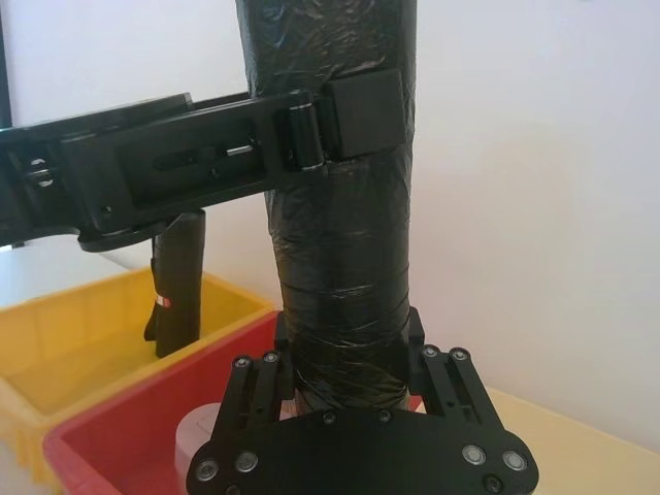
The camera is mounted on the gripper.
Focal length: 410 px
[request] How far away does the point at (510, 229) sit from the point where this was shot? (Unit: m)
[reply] Close to 0.339m.
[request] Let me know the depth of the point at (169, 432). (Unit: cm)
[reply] Close to 32.6cm.
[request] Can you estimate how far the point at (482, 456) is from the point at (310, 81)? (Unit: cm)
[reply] Somewhere around 10.5cm.
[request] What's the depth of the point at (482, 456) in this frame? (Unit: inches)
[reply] That's 4.1in.
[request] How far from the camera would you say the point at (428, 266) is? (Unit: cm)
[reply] Approximately 39.1cm.
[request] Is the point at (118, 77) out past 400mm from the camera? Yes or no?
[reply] Yes.
